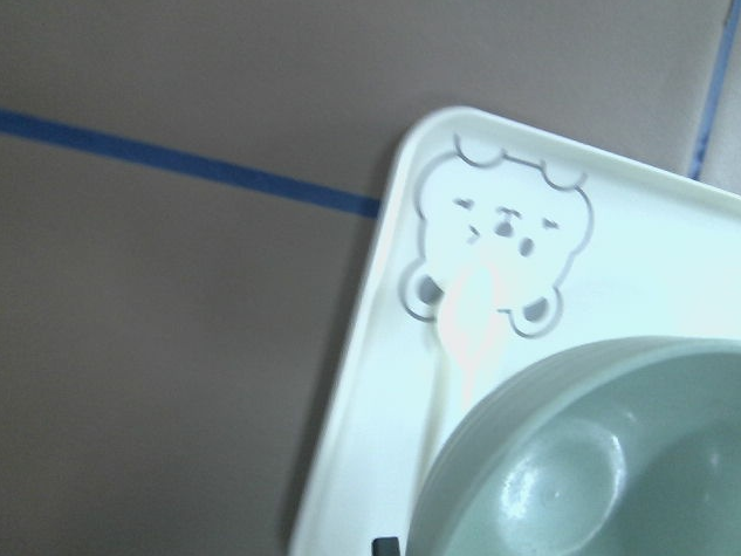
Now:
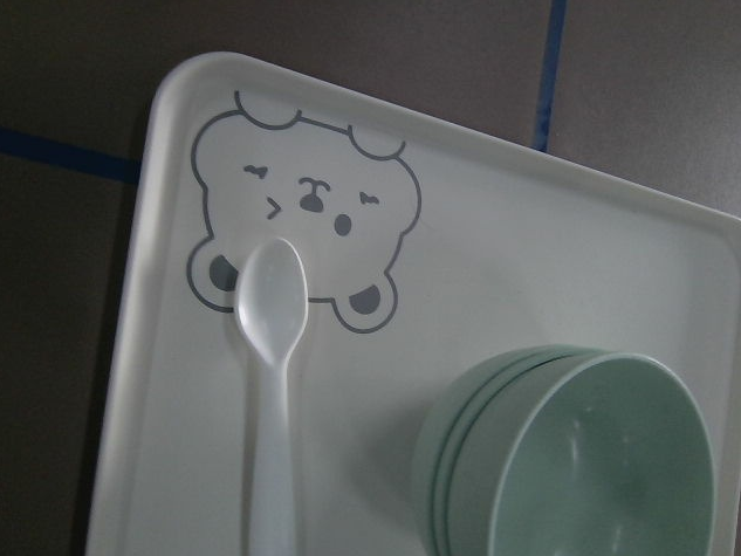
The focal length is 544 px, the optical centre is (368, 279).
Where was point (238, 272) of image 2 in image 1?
[441, 289]
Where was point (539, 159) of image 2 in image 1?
[693, 189]
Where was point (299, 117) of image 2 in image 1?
[504, 156]
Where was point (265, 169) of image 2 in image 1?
[471, 201]
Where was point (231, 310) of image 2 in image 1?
[431, 321]
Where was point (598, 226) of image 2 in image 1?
[731, 246]
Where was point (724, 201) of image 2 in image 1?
out of view
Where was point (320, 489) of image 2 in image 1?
hidden
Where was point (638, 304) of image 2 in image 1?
out of view
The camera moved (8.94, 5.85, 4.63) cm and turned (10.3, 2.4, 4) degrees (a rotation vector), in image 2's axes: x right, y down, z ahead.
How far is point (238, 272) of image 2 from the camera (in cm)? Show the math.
Same point in image 1: (441, 289)
Lens distortion: small
Corrected for the turn = (441, 289) rotated by (-10.3, -2.4, -4) degrees = (423, 383)
Parallax in x = 423 - 238 = 185 px
Pixels from centre = 423 - 368 = 55 px
Depth = (focal length * move right - pixels from centre * move ahead) / parallax = (544 * 8.94 - 55 * 4.63) / 185 = (4863.36 - 254.65) / 185 = 4608.71 / 185 = 24.9 cm
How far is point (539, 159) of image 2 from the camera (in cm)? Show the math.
Same point in image 1: (693, 189)
Lens distortion: small
Corrected for the turn = (693, 189) rotated by (-10.3, -2.4, -4) degrees = (654, 268)
Parallax in x = 654 - 539 = 115 px
Pixels from centre = 654 - 368 = 286 px
Depth = (focal length * move right - pixels from centre * move ahead) / parallax = (544 * 8.94 - 286 * 4.63) / 115 = (4863.36 - 1324.18) / 115 = 3539.18 / 115 = 30.8 cm
